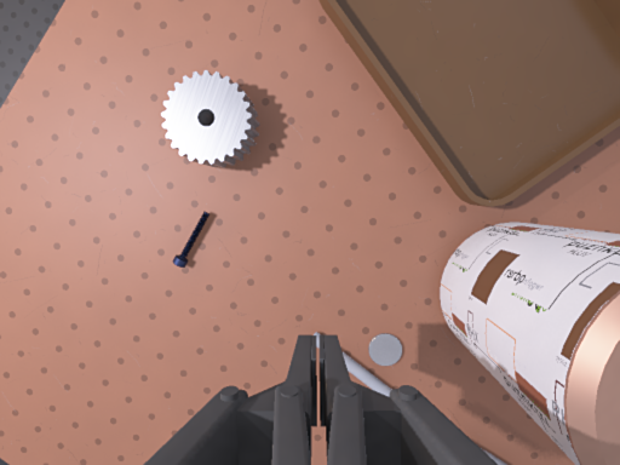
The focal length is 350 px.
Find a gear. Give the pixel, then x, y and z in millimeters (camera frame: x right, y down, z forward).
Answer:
(197, 113), at (-54, -58, 172)

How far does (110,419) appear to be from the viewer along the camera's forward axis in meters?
0.212

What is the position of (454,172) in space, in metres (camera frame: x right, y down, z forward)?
(0.071, -0.030, 0.174)

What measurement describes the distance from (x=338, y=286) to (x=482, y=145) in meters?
0.106

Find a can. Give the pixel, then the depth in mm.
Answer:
(545, 327), 101 mm

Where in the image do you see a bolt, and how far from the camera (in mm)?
[189,245], 194 mm

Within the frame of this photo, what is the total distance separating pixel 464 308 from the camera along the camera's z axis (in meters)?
0.155

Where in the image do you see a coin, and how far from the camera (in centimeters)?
(385,349), 19.7 centimeters

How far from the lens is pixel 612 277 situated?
0.091 m

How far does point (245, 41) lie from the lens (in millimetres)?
187

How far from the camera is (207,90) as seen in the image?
0.170 metres

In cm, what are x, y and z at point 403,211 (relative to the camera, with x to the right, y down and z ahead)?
(5.1, -1.1, 19.1)

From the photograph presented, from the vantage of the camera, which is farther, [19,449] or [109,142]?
[19,449]

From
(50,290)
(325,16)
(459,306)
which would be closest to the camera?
(459,306)

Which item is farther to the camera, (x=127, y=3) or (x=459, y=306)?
(x=127, y=3)

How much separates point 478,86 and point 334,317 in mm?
143

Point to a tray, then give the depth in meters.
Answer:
[492,82], 0.180 meters

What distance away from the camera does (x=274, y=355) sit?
0.202 meters

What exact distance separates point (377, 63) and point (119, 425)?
0.249 metres

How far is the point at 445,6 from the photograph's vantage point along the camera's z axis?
178 millimetres

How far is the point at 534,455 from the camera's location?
200 mm

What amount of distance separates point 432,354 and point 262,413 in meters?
0.140
